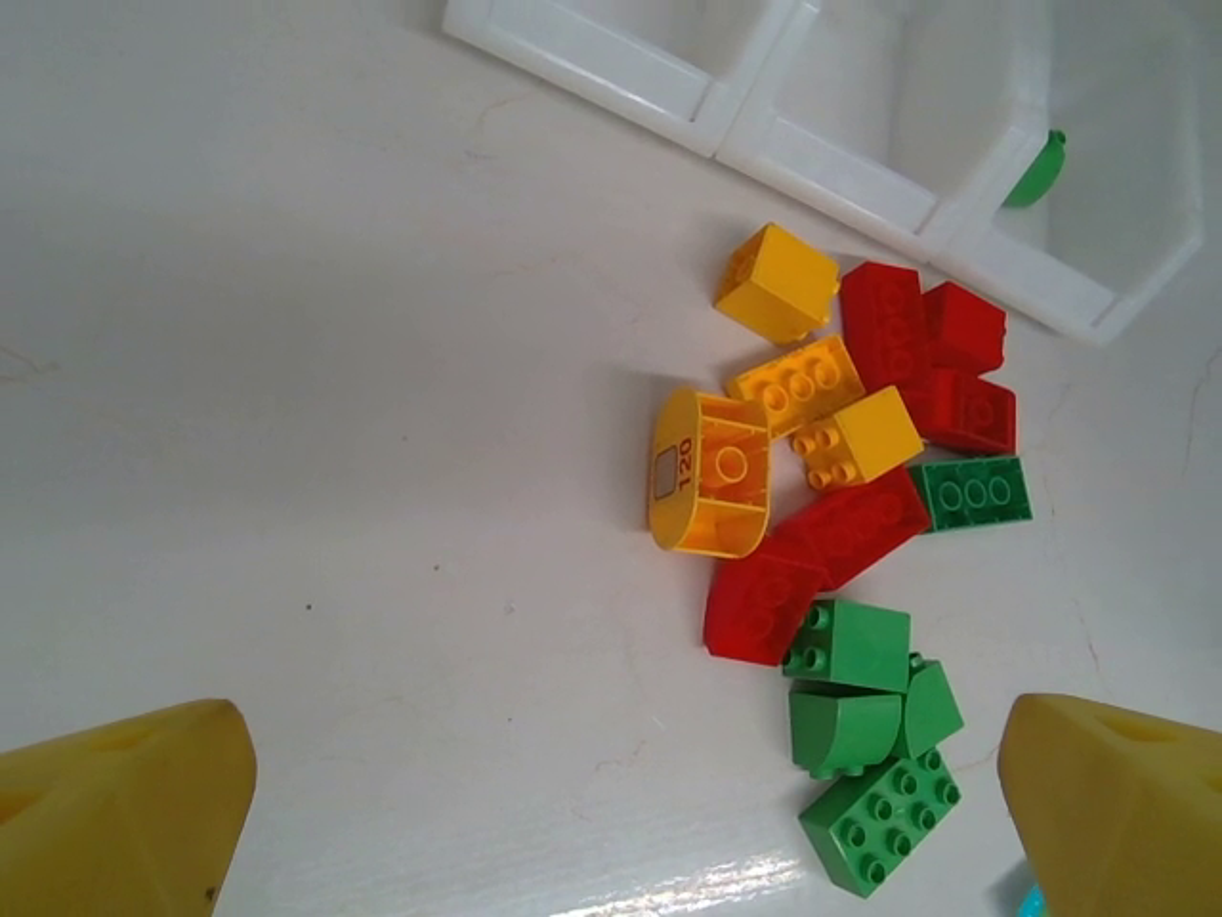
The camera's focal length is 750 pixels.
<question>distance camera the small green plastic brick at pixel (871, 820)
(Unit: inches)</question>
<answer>11.5 inches</answer>
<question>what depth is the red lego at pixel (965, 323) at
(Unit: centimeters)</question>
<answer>35.3 centimeters</answer>
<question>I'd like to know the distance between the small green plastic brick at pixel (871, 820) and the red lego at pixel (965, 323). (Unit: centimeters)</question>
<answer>22.4 centimeters</answer>
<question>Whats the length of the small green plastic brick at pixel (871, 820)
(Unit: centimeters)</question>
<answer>6.5 centimeters</answer>
